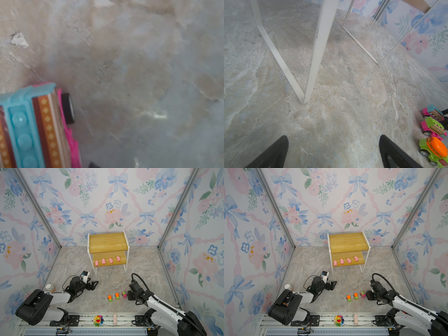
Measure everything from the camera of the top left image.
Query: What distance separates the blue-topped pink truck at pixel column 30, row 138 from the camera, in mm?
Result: About 77 millimetres
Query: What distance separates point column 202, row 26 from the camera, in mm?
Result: About 110 millimetres
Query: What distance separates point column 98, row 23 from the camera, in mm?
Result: About 104 millimetres
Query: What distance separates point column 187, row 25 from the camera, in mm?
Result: About 110 millimetres
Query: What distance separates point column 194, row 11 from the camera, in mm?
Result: About 109 millimetres
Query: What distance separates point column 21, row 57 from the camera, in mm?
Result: About 102 millimetres
